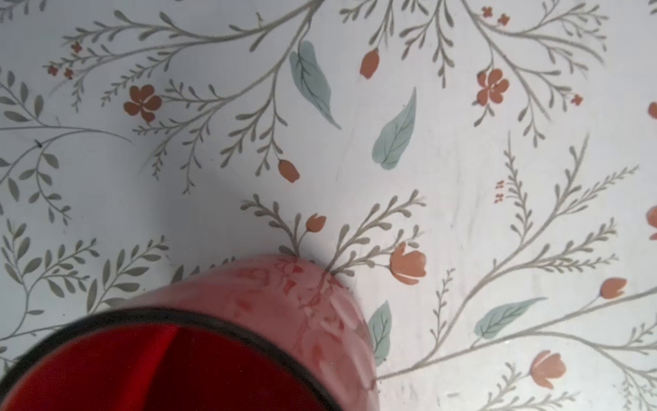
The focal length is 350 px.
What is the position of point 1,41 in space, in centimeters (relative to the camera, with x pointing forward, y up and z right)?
(16.4, 6.2, -13.5)

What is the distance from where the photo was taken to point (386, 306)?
148 millimetres

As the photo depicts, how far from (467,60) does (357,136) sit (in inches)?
2.02

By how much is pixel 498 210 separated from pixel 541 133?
0.033m

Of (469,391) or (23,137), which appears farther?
(23,137)

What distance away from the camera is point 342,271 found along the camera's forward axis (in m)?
0.149

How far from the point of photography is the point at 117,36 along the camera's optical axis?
0.518ft

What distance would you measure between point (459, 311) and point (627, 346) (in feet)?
0.238

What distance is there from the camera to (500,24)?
0.138m

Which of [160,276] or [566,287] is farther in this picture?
[160,276]

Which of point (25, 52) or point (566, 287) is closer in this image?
point (566, 287)

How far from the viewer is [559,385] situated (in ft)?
0.456

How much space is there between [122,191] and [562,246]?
0.188m

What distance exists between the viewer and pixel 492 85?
0.456ft

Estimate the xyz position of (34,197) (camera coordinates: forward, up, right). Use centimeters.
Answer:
(16.6, 0.2, -12.7)

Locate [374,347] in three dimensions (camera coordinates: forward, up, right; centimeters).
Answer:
(14.9, -5.9, 2.1)

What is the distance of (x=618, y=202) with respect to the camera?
0.134 metres

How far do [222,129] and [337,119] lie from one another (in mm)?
48

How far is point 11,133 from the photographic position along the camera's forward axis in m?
0.166

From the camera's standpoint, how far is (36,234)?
16.6cm

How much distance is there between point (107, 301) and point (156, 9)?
0.118 metres
